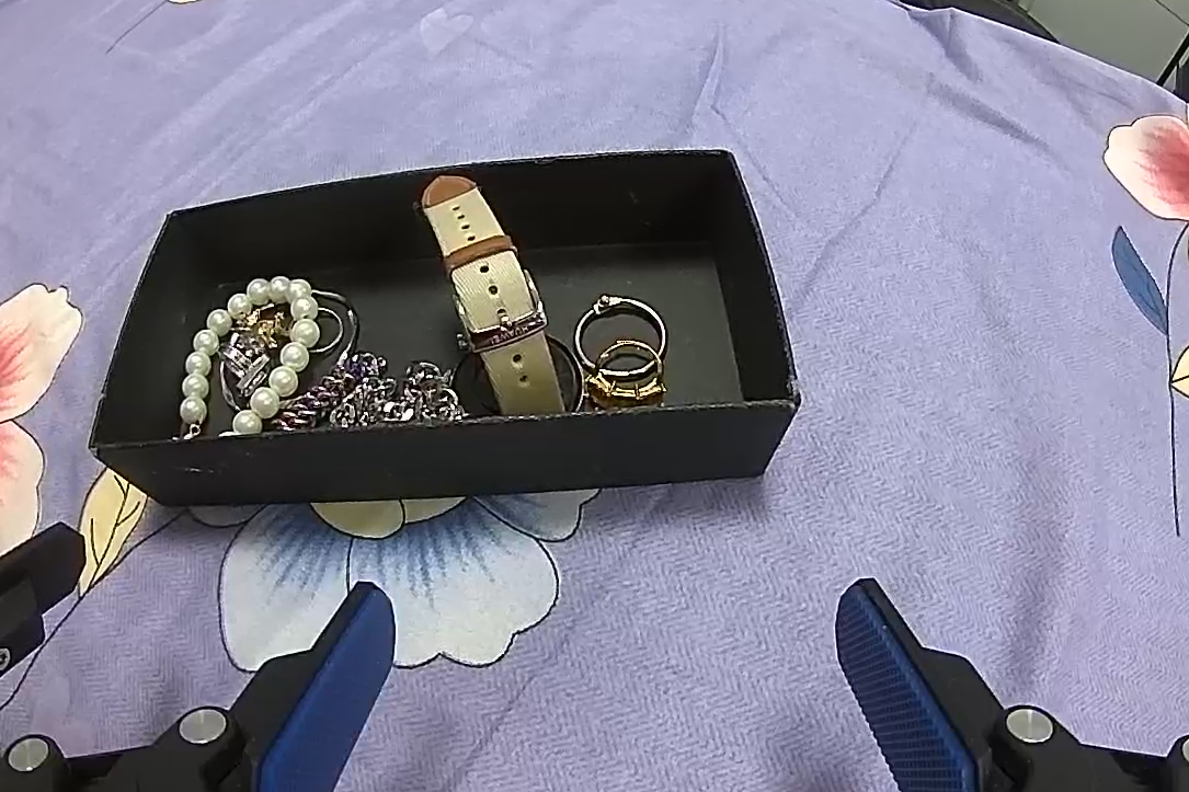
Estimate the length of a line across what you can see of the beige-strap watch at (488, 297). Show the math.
Real size ≈ 1.9 cm
Endpoints: (457, 308), (532, 284)
Size in the image = √((532 − 457)² + (308 − 284)²) = 79 px
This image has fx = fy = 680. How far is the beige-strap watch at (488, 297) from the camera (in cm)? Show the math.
Depth = focal length × real size / size in the image = 680 × 1.9 / 79 = 16.4 cm
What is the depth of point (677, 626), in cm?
16.8
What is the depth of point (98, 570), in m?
0.167
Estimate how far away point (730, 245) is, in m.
0.209
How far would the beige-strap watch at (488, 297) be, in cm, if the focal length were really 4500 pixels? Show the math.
Depth = focal length × real size / size in the image = 4500 × 1.9 / 79 = 108.2 cm
